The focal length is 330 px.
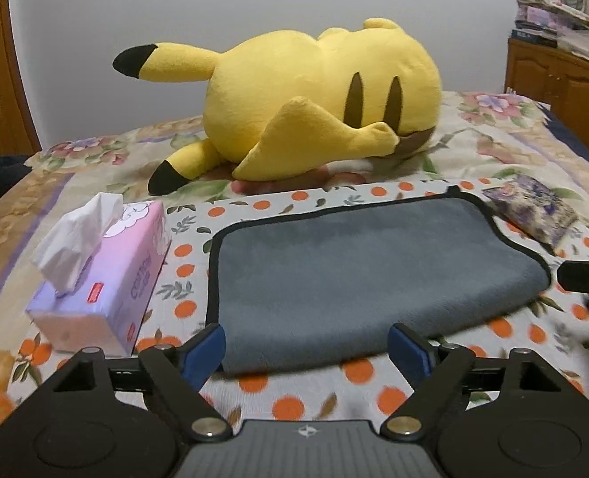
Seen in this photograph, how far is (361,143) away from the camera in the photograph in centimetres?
42.5

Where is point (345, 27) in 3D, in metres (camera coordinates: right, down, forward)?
(0.221, -0.976, 1.280)

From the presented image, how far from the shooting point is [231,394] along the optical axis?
0.21 meters

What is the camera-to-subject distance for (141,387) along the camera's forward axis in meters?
0.09

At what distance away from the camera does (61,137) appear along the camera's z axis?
1.38m

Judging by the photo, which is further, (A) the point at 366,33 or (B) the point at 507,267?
(A) the point at 366,33

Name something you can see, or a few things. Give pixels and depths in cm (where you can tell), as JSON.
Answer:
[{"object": "large yellow plush toy", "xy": [306, 97]}, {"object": "towel", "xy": [363, 274], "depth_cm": 27.7}, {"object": "pink tissue box", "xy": [104, 274], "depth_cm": 23.3}, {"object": "flowered bedspread", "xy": [505, 141], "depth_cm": 60.2}]

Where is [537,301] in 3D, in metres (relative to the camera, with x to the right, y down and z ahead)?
(0.228, 0.057, 0.246)

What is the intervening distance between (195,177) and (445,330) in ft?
1.44

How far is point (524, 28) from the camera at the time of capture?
1160 millimetres

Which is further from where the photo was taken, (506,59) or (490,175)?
(506,59)

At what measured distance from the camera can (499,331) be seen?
229 mm

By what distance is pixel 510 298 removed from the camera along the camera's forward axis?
0.23 m

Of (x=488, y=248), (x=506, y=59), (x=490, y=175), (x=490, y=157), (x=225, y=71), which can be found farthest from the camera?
(x=506, y=59)

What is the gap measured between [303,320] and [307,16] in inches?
57.44

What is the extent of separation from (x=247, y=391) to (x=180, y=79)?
0.44 m

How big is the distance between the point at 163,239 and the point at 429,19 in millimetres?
1626

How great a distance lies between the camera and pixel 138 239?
0.27 m
